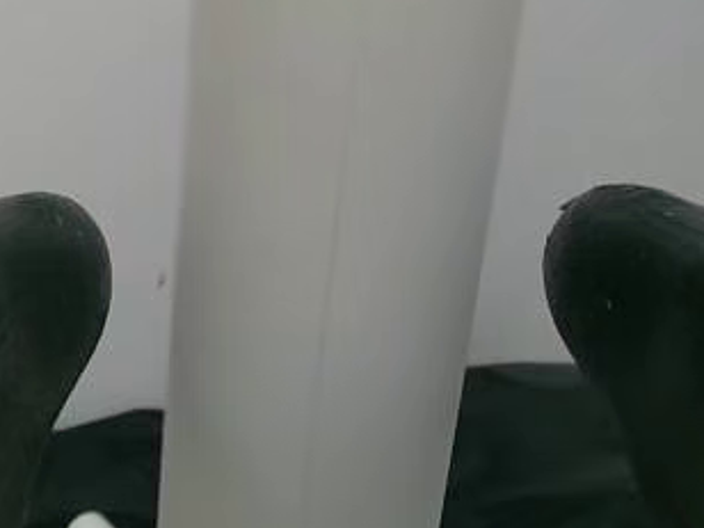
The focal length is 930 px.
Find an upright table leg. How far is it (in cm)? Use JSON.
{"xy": [357, 149], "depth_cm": 8.6}
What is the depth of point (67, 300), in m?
0.086
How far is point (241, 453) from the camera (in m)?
0.095
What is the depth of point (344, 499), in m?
0.092
